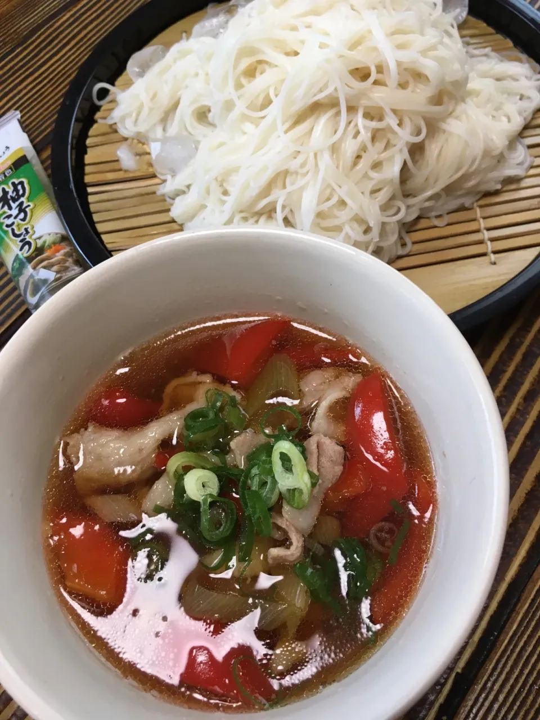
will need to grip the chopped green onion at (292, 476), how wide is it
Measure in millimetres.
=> 8 mm
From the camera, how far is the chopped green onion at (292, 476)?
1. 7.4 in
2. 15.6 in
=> 1. 7.4 in
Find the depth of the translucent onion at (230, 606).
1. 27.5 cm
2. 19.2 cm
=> 2. 19.2 cm
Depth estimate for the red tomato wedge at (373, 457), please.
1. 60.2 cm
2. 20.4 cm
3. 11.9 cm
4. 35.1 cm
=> 2. 20.4 cm
